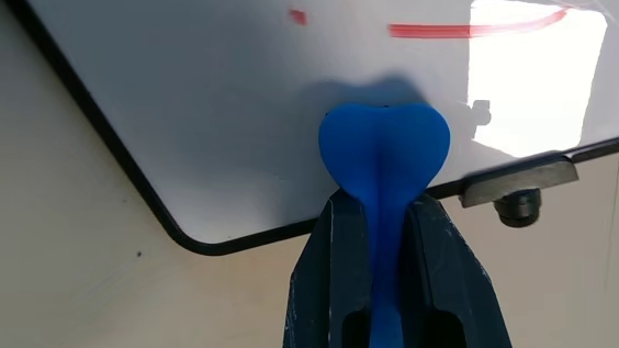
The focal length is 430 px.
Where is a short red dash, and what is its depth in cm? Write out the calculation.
Location: (398, 30)
Edge pixels: (390, 34), (562, 19)
Size in pixels = sqrt((562 - 390)**2 + (34 - 19)**2) = 173 px
Physical size ~ 4.8 cm
Depth = focal length * physical size / size in pixels = 430 * 4.8 / 173 = 11.9 cm
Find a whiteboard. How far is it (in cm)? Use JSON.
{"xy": [215, 26], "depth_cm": 11.1}
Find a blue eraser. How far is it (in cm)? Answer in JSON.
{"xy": [384, 154], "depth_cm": 11.2}
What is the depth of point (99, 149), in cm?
12.5
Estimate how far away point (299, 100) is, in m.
0.124
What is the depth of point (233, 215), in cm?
13.9
